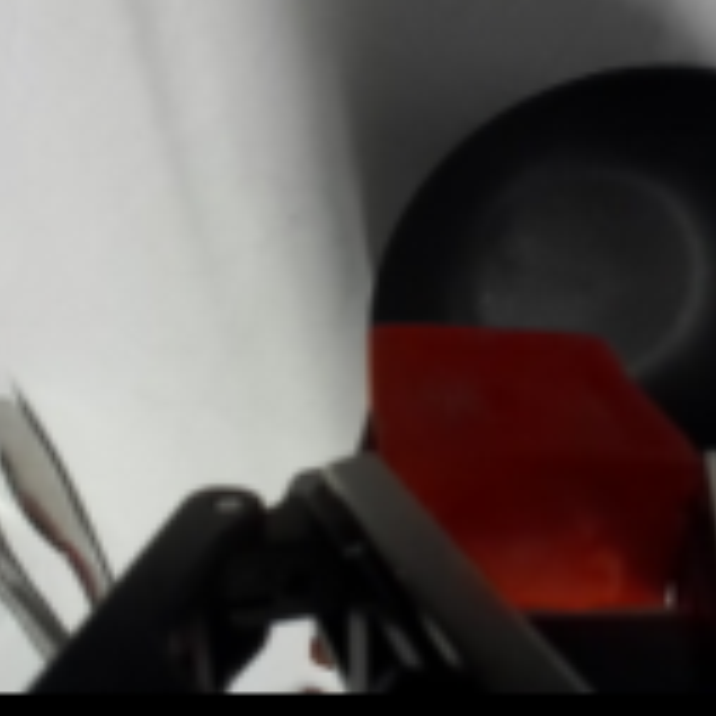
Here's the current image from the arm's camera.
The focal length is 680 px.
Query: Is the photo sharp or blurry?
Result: The photo is blurry, with little fine detail.
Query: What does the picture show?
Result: A red, box-like object sits near a dark gripper and in front of a round black pan or bowl, with a pale surface behind and some shiny metallic pieces at the left edge.
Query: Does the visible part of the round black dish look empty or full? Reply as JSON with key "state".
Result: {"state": "empty"}
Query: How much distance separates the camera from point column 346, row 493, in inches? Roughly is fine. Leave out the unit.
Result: 4
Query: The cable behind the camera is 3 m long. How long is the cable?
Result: The cable is 3 m long.
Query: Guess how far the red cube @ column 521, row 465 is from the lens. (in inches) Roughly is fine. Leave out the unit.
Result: 5
